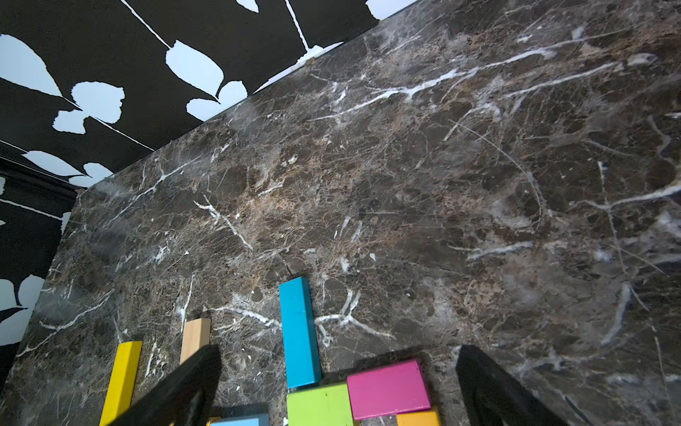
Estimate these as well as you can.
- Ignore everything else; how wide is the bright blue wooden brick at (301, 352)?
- 0.032 meters
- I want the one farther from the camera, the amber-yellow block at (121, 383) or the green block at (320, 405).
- The amber-yellow block
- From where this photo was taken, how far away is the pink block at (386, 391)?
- 0.187 meters
